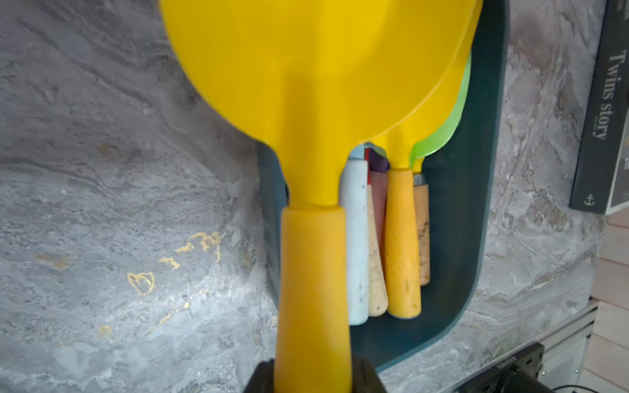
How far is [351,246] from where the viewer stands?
176 mm

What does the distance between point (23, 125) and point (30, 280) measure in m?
0.07

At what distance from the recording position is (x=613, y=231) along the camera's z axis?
0.53m

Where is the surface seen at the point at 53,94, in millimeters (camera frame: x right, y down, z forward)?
(-125, -46, 137)

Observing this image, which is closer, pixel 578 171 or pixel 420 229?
pixel 420 229

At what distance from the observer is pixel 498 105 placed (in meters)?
0.19

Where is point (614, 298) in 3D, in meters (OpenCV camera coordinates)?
(0.569, 0.181, 0.538)

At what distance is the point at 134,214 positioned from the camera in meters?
0.16

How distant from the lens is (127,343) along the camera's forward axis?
0.17 meters

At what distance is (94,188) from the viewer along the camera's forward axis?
151 mm

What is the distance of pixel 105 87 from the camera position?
0.15 meters

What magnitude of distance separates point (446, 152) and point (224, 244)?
177 millimetres

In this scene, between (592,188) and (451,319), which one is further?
(592,188)

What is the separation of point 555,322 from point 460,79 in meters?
0.52

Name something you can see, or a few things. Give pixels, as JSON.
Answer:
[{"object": "yellow shovel", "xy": [309, 58]}]

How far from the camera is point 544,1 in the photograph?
0.980ft

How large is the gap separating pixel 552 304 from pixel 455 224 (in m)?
0.39

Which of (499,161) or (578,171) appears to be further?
(578,171)
